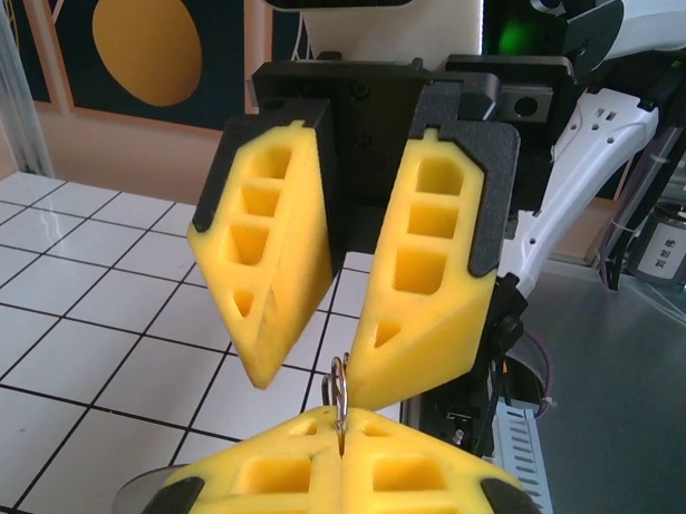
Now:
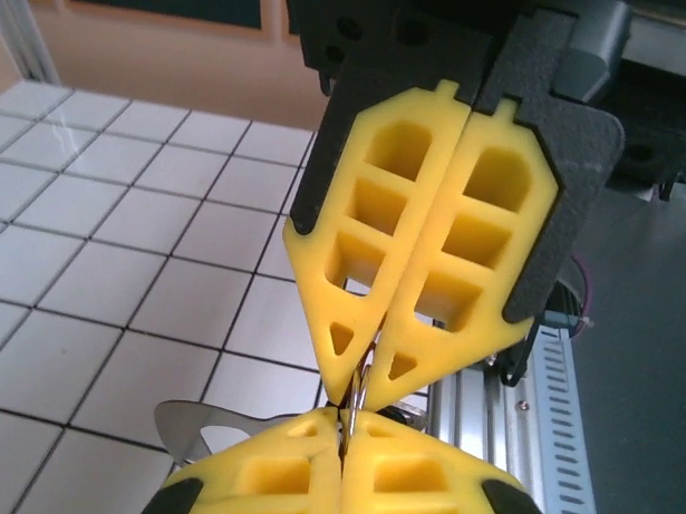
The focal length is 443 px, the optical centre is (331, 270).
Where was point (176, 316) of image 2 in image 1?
[144, 393]
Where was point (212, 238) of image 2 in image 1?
[186, 318]
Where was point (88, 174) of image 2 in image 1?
[70, 256]
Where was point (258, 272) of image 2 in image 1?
[230, 352]
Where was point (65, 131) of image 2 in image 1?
[52, 216]
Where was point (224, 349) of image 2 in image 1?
[191, 428]
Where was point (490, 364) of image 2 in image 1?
[457, 443]
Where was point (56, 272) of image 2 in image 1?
[25, 349]
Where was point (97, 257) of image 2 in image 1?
[69, 334]
